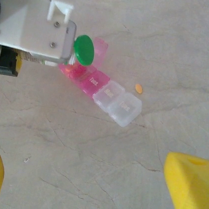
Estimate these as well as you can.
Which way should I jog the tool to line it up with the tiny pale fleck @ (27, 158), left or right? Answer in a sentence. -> Relative to the end effector, the tiny pale fleck @ (27, 158) falls on the left.
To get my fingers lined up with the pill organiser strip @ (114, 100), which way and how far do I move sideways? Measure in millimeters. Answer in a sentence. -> The sideways correction needed to align the end effector with the pill organiser strip @ (114, 100) is 43mm to the right.
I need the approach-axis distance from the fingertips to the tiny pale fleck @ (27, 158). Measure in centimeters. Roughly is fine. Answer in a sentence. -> Looking down the gripper's axis, the fingertips are behind the tiny pale fleck @ (27, 158) by 13cm.
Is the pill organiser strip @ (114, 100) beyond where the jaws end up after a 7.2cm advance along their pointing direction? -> yes
